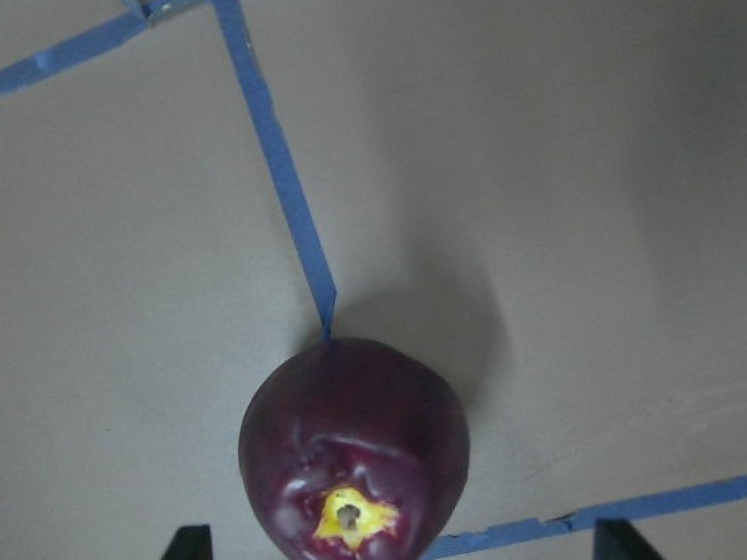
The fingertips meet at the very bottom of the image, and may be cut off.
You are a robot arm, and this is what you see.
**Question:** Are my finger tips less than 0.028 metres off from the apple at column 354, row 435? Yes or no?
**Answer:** No

